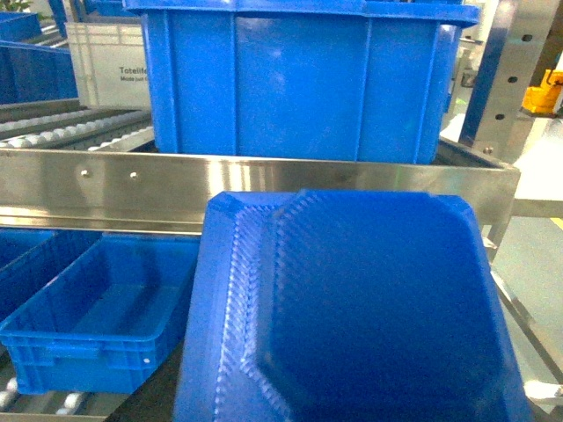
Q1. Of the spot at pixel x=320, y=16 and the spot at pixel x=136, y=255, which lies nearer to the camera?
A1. The spot at pixel x=320, y=16.

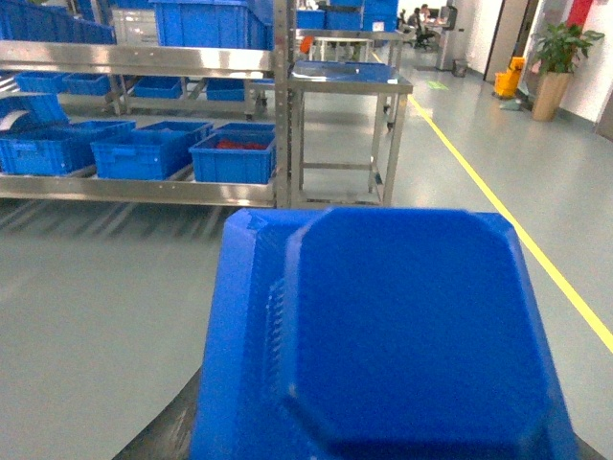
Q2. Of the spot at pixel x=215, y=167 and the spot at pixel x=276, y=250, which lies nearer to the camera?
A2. The spot at pixel x=276, y=250.

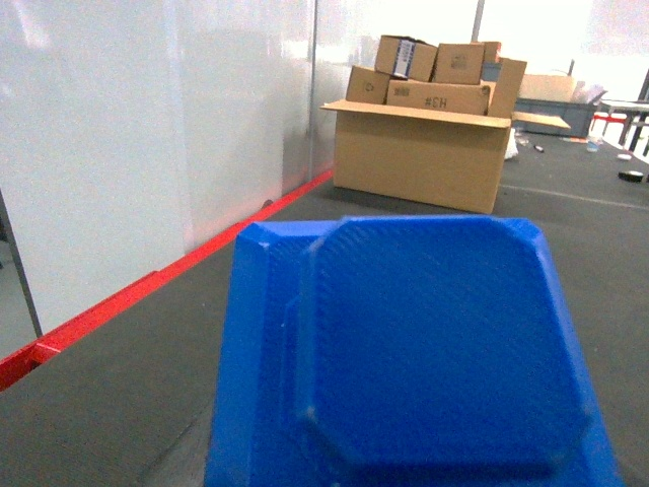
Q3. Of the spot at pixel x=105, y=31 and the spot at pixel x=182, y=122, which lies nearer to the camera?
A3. The spot at pixel x=105, y=31.

